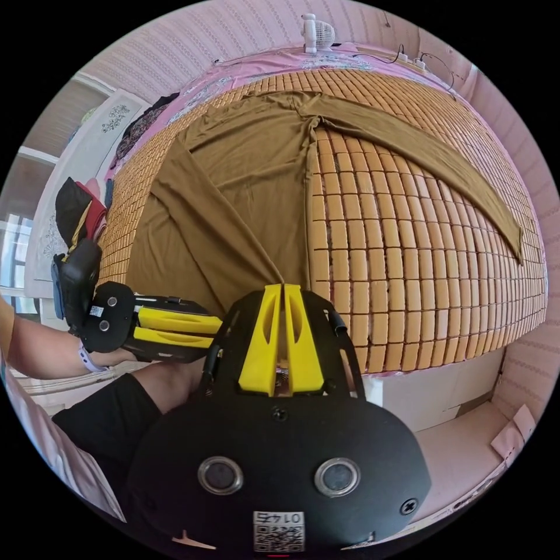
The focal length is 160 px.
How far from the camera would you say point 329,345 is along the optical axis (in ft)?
0.240

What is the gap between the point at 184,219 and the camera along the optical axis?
26.9 centimetres

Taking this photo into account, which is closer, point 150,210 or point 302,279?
point 302,279

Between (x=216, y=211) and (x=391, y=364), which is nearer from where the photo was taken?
(x=391, y=364)

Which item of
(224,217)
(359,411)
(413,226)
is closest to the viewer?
(359,411)

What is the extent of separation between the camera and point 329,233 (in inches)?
8.25

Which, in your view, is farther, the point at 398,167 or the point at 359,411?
the point at 398,167

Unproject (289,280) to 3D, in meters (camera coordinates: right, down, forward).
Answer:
(0.014, -0.006, 0.222)

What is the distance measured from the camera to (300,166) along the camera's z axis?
22.7cm

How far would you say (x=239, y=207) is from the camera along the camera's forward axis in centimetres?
25.2

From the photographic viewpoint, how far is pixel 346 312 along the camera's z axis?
0.199 m

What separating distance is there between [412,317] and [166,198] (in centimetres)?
52.2

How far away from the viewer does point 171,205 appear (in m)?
0.289

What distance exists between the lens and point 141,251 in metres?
0.310

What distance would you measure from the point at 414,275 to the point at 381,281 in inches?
1.98

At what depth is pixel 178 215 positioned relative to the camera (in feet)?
0.907

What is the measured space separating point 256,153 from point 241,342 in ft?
1.091

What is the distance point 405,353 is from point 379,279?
0.110 meters

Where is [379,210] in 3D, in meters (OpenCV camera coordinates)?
(0.142, -0.105, 0.191)

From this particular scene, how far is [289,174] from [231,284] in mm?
200

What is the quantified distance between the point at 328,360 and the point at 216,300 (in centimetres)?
21.3

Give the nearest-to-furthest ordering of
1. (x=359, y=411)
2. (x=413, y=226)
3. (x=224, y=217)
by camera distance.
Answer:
(x=359, y=411) < (x=413, y=226) < (x=224, y=217)

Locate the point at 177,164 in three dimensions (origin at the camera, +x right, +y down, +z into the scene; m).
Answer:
(-0.287, -0.337, 0.330)
